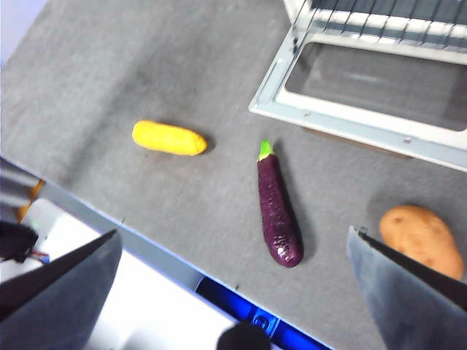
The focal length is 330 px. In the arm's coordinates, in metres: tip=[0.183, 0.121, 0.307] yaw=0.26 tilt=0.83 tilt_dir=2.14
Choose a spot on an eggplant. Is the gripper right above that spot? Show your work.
Eggplant: at (281, 231)
Spot straight below the gripper: (315, 290)
Error right in the picture ≈ -0.030 m
Error up in the picture ≈ 0.064 m
Picture right, in the arm's axes = (cos(yaw), sin(yaw)) = (cos(0.26), sin(0.26)) = (0.966, 0.257)
Picture up, in the arm's axes = (-sin(yaw), cos(yaw)) = (-0.257, 0.966)
Move = error right × picture right + error up × picture up = -0.030 × (0.966, 0.257) + 0.064 × (-0.257, 0.966) = (-0.045, 0.054) m
New position = tip + move = (0.183, 0.121) + (-0.045, 0.054) = (0.138, 0.175) m
Length of the move = √((-0.045)² + 0.054²) = 0.070 m
Lined up (within 0.02 m)? 0.070 ≥ 0.02, so no
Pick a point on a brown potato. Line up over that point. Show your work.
Brown potato: at (412, 230)
Spot straight below the gripper: (315, 290)
Error right in the picture ≈ 0.106 m
Error up in the picture ≈ 0.052 m
Picture right, in the arm's axes = (cos(yaw), sin(yaw)) = (cos(0.26), sin(0.26)) = (0.966, 0.257)
Picture up, in the arm's axes = (-sin(yaw), cos(yaw)) = (-0.257, 0.966)
Move = error right × picture right + error up × picture up = 0.106 × (0.966, 0.257) + 0.052 × (-0.257, 0.966) = (0.089, 0.077) m
New position = tip + move = (0.183, 0.121) + (0.089, 0.077) = (0.272, 0.198) m
Length of the move = √(0.089² + 0.077²) = 0.118 m
Lined up before moving (within 0.02 m)? 0.118 ≥ 0.02, so no
